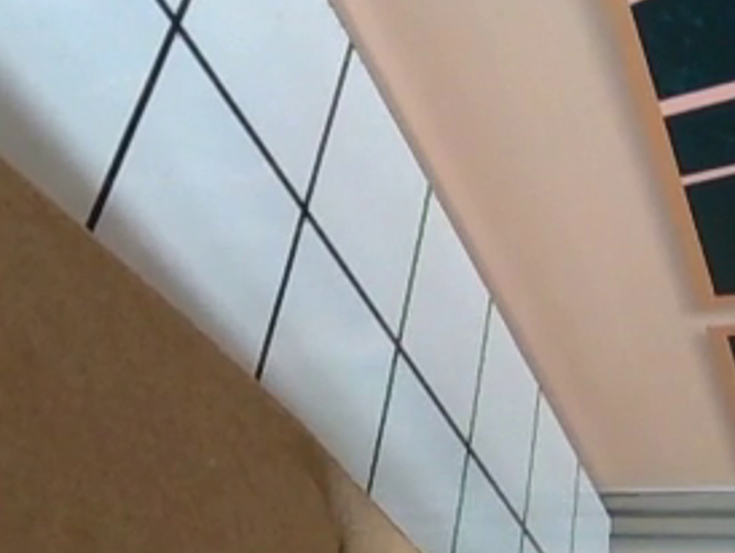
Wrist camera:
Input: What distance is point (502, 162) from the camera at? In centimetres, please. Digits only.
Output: 58.5
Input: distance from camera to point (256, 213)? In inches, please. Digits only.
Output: 15.4
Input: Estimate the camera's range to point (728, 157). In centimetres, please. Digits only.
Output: 55.8
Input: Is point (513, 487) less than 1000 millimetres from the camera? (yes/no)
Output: yes
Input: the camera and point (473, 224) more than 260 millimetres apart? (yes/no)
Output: yes
